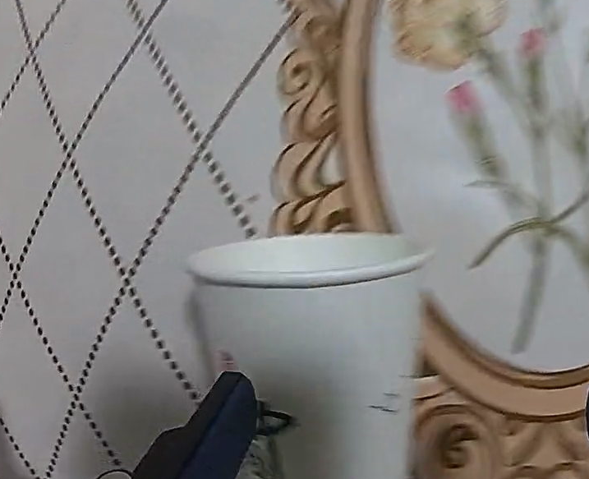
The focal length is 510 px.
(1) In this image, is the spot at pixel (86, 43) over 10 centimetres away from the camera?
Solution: yep
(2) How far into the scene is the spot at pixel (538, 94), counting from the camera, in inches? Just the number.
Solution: 6.9
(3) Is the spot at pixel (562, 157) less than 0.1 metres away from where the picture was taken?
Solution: nope
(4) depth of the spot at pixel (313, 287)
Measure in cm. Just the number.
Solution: 12.1
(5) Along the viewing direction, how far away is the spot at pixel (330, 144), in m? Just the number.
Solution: 0.191
